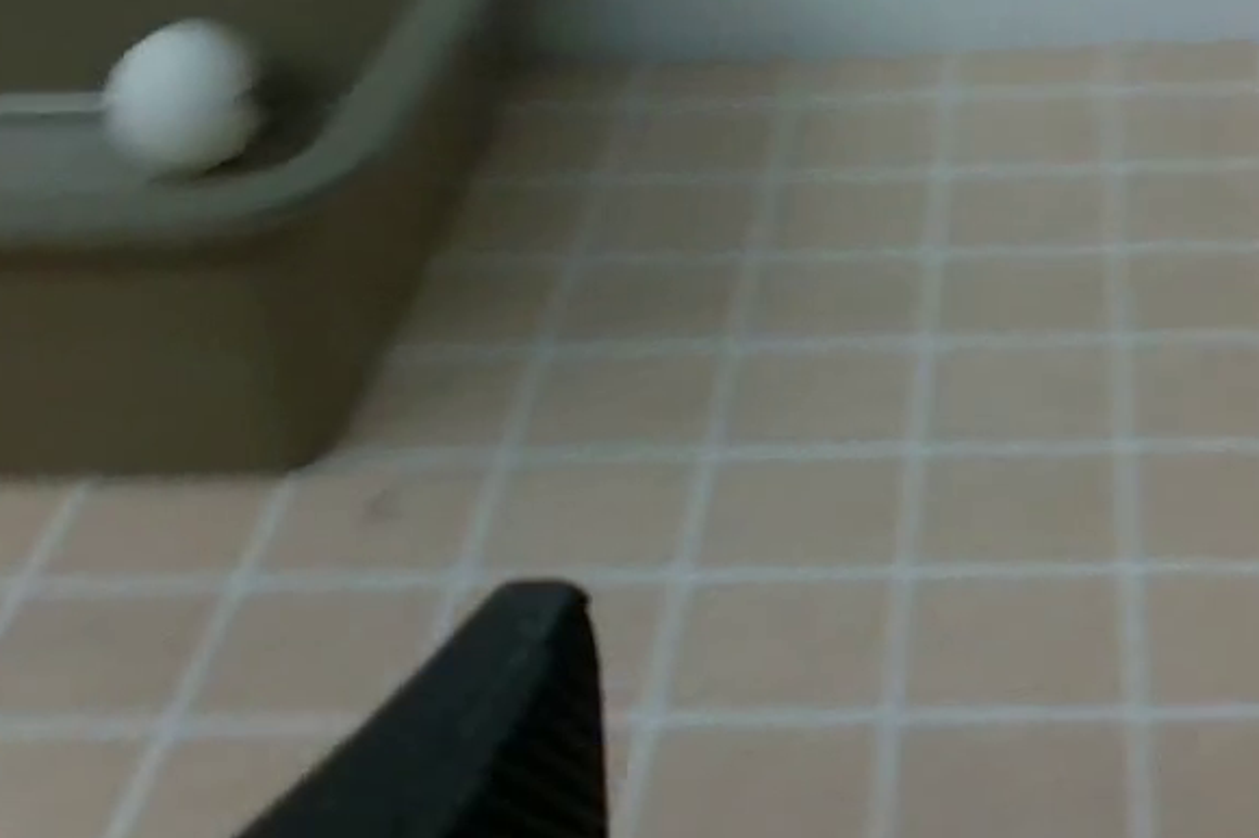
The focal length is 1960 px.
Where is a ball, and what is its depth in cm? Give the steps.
Pixel: (181, 113)
Opposite edges: (103, 97), (255, 97)
Size in pixels = 255 - 103 = 152 px
Physical size ~ 4.1 cm
Depth = focal length * physical size / size in pixels = 1960 * 4.1 / 152 = 52.9 cm
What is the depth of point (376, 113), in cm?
41.2
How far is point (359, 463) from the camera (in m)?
0.459
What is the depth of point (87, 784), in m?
0.383
